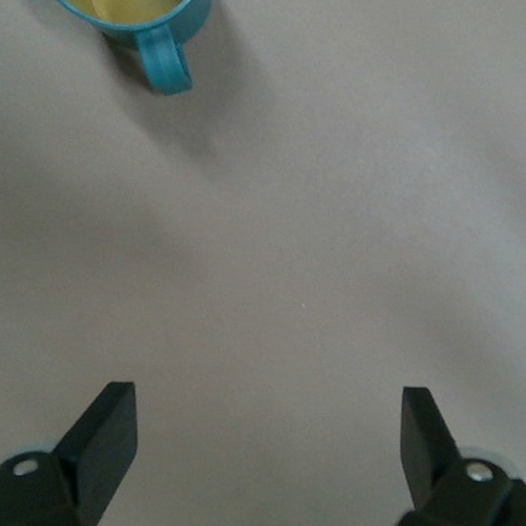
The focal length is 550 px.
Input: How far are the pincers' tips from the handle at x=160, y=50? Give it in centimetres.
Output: 18.4
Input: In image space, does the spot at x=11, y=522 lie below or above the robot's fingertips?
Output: below
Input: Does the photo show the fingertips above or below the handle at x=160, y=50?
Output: below
